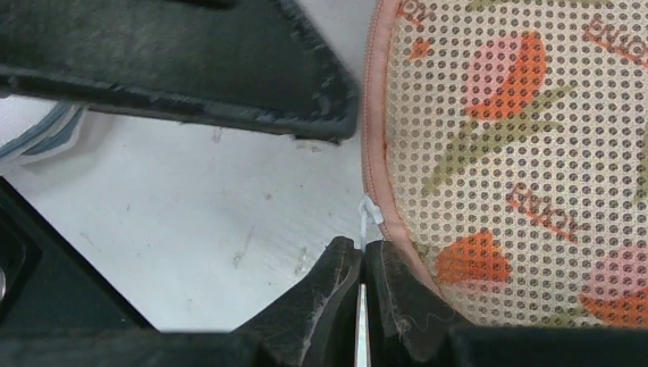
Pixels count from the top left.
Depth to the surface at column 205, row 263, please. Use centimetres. 26.7
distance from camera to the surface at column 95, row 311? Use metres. 0.298
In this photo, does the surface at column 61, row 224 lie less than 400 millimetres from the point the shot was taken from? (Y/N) Y
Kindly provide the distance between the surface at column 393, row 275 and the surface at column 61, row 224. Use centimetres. 28.5
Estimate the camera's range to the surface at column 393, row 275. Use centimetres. 10.7
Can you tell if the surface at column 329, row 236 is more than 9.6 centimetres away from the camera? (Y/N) Y
